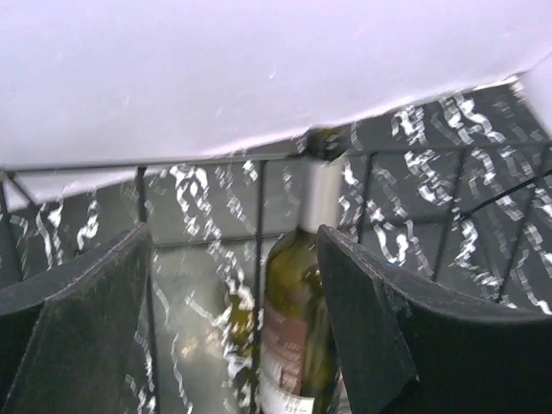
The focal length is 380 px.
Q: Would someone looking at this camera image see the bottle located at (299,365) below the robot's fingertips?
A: Yes.
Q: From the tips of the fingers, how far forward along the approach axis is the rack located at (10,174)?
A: 17.3 cm.
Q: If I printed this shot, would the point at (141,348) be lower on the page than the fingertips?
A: Yes.
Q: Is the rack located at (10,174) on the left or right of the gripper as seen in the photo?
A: Left.
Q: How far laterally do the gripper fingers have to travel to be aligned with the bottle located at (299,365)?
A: Right 4.9 cm.
